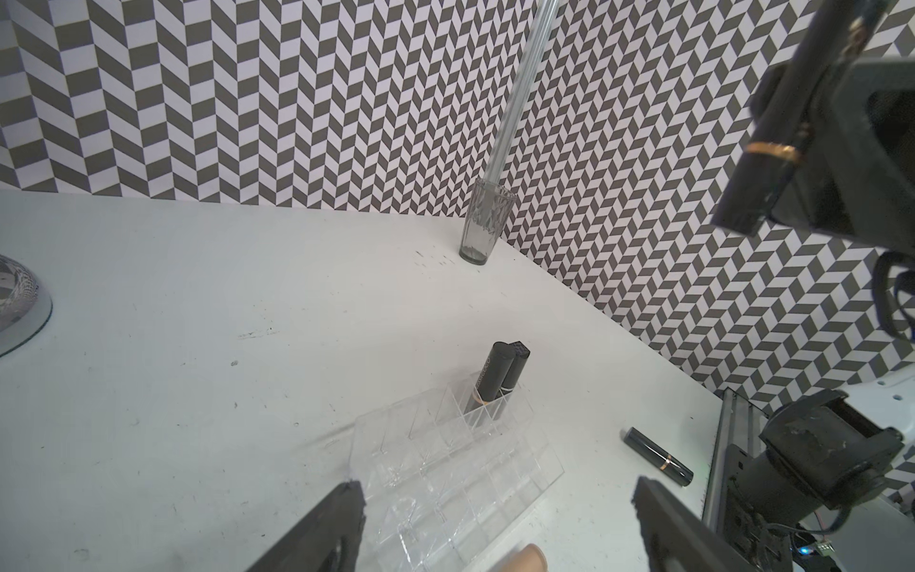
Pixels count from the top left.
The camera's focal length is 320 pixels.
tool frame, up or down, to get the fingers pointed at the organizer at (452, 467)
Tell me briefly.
The gripper should go down.
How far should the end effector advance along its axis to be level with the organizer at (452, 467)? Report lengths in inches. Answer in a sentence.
Projected onto the approach axis, the distance from the fingertips to the organizer at (452, 467) comes to 5.0 inches.
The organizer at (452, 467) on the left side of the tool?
yes
